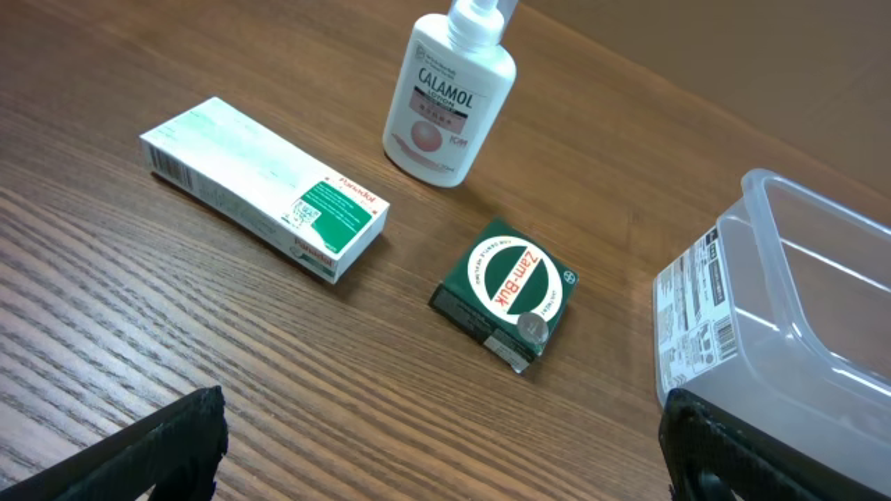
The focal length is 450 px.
Query: Report the 3D vector pointing from the gripper's fingertips to the Calamol bottle. Axes: x right, y down, z forward. Units: meters.
Result: (0.008, -0.130, 0.144)
